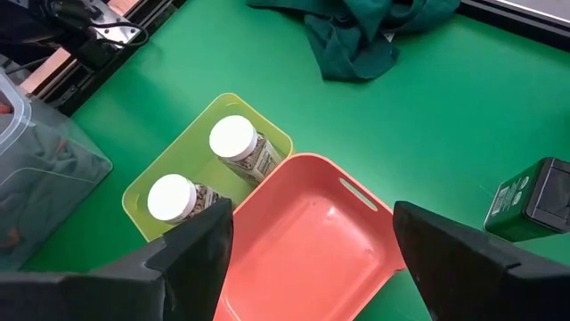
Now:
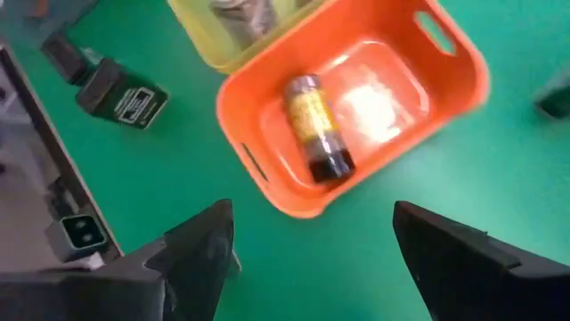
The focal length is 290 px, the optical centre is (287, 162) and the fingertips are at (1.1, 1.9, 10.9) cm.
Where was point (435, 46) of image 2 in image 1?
[364, 203]
